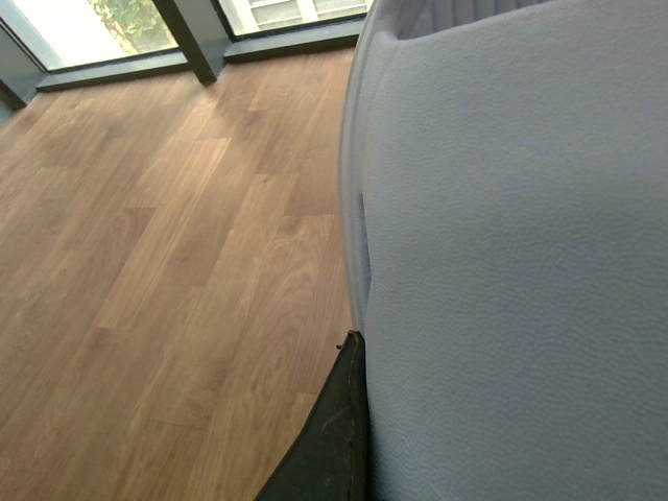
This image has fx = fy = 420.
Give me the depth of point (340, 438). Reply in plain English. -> The z-distance from the camera to point (340, 438) is 6.5 cm.
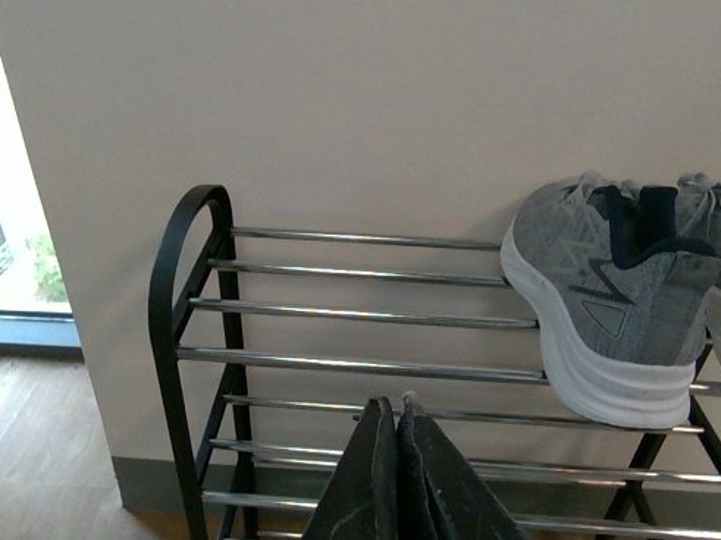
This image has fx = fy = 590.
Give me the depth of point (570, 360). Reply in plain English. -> The z-distance from the camera to point (570, 360) is 34.5 cm.
